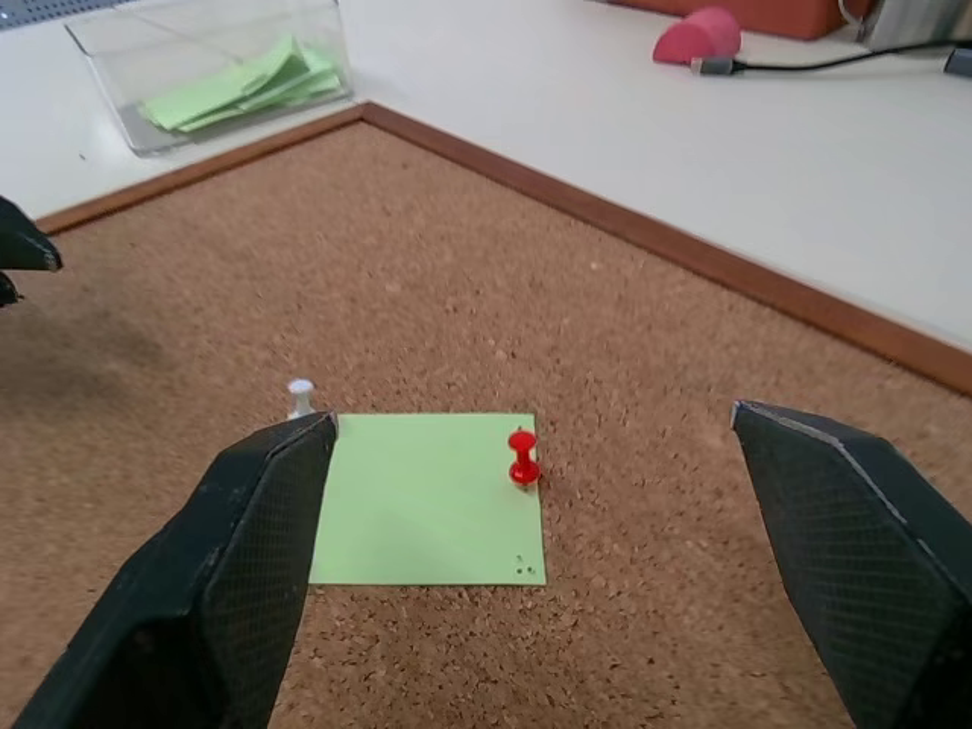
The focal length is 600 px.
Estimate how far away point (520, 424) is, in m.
0.169
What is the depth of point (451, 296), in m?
0.212
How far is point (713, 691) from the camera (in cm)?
11.8
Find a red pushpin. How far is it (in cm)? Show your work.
Pixel: (523, 457)
Edge pixels: (524, 430), (524, 486)
Apparent span = 486 − 430 = 56 px
Real span ≈ 1.5 cm
Depth = focal length × real span / apparent span = 600 × 1.5 / 56 = 16.1 cm
